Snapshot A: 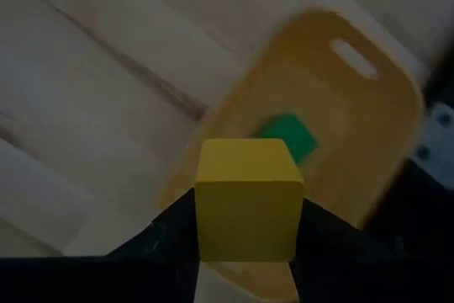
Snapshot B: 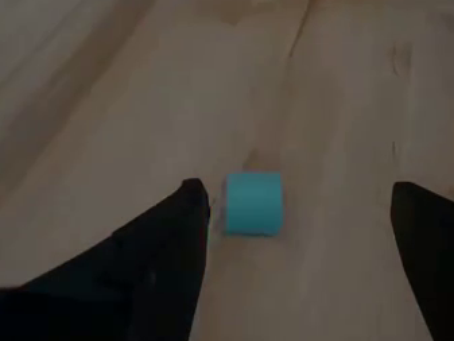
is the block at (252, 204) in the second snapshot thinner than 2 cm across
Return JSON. {"value": false}
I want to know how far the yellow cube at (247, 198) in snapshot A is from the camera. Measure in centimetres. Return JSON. {"value_cm": 8.1}
